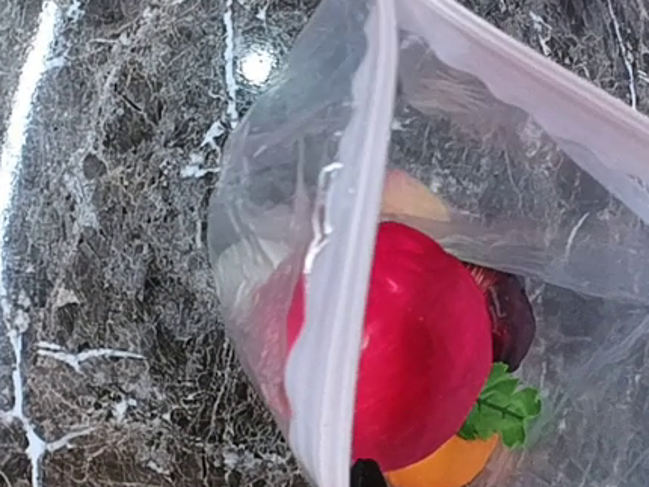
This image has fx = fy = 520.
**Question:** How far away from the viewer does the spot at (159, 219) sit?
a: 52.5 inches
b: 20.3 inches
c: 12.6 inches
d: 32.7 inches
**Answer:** c

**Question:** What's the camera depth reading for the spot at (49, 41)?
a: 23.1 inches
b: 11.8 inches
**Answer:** b

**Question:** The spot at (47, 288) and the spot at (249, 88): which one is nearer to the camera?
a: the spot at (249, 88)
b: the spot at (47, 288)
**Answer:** b

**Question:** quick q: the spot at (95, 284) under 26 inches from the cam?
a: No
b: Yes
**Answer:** b

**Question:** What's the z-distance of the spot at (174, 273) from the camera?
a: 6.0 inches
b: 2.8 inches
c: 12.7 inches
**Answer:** c

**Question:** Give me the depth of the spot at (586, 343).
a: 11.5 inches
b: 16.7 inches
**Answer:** b

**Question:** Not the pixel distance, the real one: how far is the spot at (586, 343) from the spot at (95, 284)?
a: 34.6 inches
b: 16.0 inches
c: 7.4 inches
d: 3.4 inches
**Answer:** b

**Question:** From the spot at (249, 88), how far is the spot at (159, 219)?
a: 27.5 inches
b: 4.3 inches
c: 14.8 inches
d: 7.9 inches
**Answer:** b

